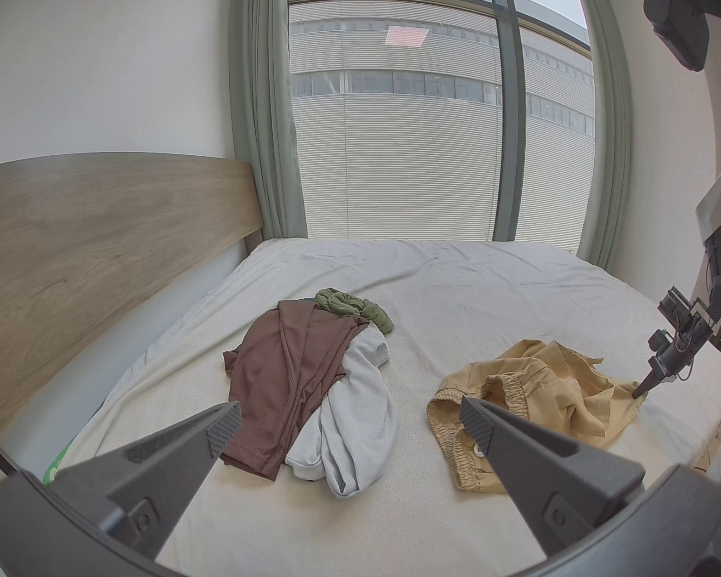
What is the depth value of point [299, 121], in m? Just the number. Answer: 1.21
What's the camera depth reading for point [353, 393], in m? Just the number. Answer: 0.37
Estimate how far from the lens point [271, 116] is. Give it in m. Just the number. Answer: 1.03
